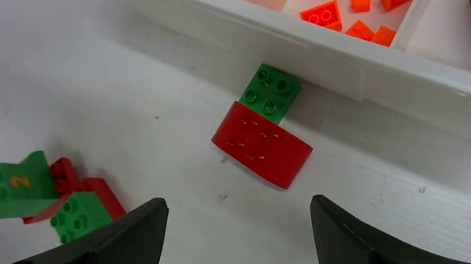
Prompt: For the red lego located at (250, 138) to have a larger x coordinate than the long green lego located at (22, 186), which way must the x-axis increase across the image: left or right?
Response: Right

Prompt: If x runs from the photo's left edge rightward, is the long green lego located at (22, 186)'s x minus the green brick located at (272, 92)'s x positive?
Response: No

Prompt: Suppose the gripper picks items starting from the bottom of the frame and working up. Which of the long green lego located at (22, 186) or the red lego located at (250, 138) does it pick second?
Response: The red lego

